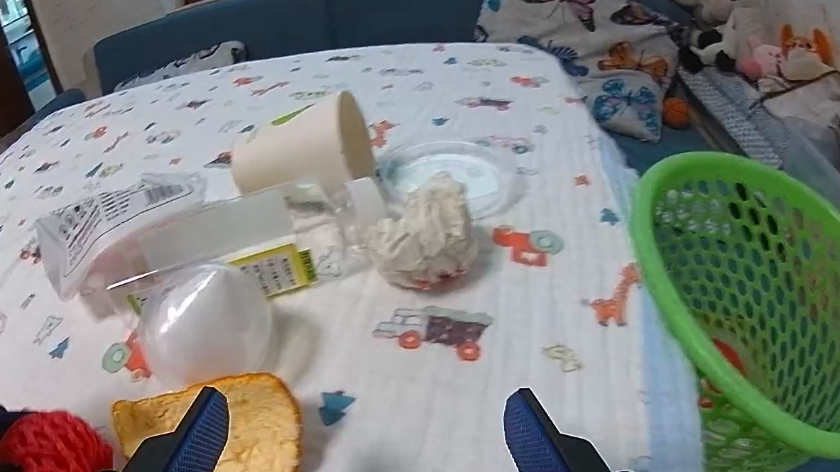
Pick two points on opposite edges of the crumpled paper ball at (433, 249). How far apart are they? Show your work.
Physical size ≈ 4.7 cm
Edges: (401, 202), (454, 278)
Size in pixels = √((454 - 401)² + (278 - 202)²) = 93 px
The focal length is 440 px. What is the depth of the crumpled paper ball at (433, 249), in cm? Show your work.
Distance = focal length × physical size / size in pixels = 440 × 4.7 / 93 = 22.2 cm
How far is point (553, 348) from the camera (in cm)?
19.6
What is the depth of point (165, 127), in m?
0.483
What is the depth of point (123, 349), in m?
0.234
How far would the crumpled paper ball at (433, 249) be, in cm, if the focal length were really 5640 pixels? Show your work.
Distance = focal length × physical size / size in pixels = 5640 × 4.7 / 93 = 285.0 cm
